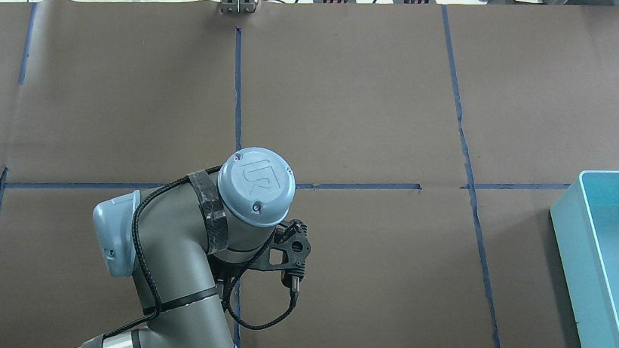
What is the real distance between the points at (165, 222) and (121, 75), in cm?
59.5
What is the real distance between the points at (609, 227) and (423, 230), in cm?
30.5
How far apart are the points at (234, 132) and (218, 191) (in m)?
0.45
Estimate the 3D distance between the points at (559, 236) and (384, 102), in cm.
37.5
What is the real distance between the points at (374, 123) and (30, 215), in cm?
61.5
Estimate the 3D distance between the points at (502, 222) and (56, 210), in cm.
74.4
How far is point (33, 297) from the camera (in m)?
0.83
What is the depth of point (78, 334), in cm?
80.6
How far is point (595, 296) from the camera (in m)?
0.76
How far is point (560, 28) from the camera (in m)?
1.03
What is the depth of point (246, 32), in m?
1.02
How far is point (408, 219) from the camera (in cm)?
88.4
